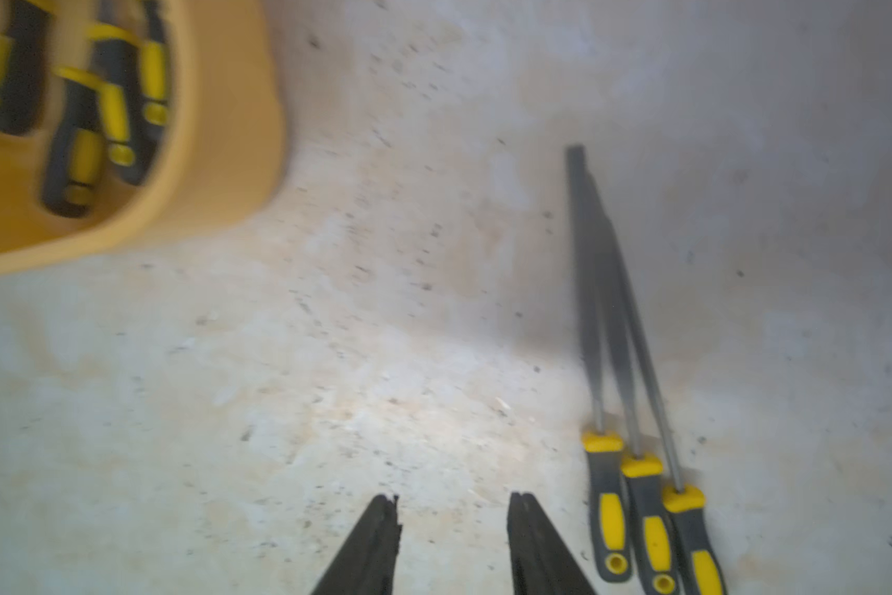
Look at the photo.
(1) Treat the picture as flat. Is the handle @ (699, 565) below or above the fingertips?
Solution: The handle @ (699, 565) appears below the fingertips in the picture.
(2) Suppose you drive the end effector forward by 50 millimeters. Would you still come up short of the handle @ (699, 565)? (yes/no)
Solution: No
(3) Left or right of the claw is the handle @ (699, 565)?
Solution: Right, judging by the image.
